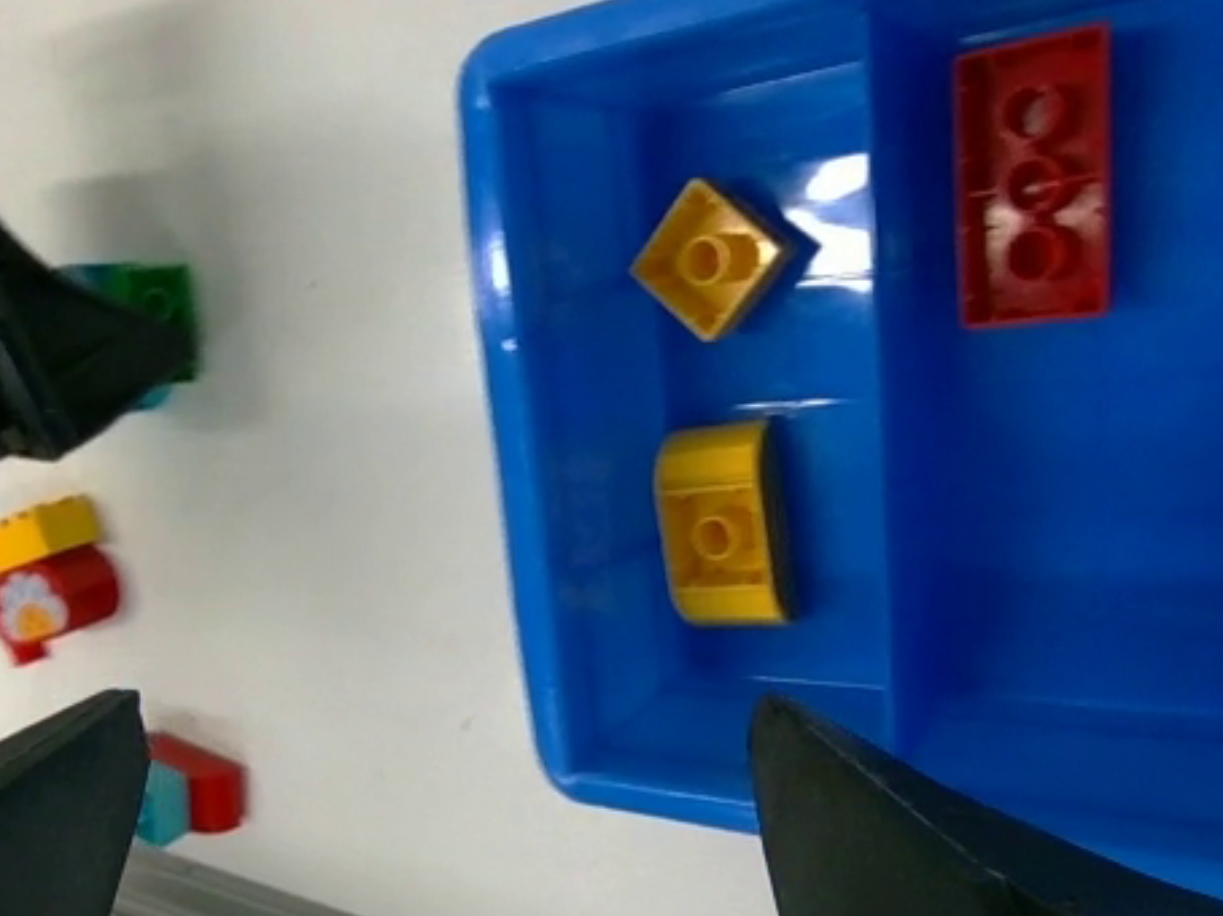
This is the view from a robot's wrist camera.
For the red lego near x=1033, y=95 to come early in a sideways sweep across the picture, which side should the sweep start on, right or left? right
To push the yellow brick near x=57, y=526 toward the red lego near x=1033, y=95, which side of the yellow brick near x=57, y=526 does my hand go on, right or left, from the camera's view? left
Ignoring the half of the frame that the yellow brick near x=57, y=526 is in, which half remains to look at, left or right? right
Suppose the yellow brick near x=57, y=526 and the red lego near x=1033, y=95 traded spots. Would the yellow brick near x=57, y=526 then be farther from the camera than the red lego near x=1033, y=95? no
